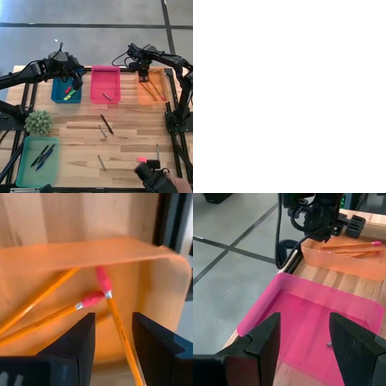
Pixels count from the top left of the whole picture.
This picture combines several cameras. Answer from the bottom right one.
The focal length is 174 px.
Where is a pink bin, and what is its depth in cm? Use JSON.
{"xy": [296, 319], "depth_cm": 42.8}
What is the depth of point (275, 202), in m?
2.98
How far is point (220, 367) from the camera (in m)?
0.04
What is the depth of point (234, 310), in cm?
161.5
